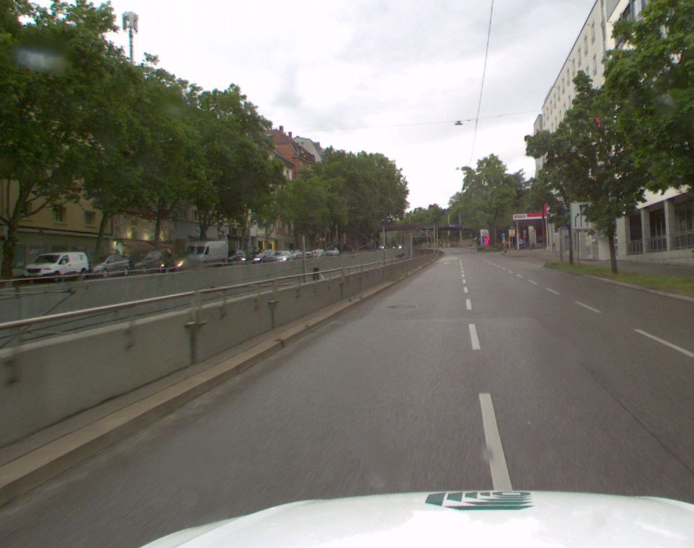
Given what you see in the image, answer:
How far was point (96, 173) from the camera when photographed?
151 ft

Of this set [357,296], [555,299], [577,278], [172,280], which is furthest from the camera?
[172,280]

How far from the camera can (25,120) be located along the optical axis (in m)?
39.5

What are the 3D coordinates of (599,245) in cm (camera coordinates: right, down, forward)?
(2377, -258, 5664)

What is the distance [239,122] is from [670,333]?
6592 cm

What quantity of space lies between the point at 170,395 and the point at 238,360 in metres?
1.84

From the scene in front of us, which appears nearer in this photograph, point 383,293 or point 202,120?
point 383,293

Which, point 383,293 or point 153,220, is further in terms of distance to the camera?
point 153,220

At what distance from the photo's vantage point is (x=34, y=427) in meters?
5.73

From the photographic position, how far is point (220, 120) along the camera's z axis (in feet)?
213

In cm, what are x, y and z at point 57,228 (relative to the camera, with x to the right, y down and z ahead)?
(-2292, -387, 5835)

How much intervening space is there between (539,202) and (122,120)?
27.9 metres

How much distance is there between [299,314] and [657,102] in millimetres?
11437

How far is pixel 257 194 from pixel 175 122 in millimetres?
16922

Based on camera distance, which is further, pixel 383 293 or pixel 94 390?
pixel 383 293

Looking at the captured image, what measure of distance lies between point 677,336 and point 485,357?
3633 millimetres

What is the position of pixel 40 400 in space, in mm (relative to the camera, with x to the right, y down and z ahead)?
(-2353, 989, 5754)

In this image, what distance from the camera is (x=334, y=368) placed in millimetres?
8471

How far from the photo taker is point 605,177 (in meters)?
27.2

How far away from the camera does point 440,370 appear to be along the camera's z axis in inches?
317

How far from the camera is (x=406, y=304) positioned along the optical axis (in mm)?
17609

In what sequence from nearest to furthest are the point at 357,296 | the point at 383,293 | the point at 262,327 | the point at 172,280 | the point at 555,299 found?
the point at 262,327
the point at 555,299
the point at 357,296
the point at 383,293
the point at 172,280

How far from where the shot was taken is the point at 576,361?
8.22 meters
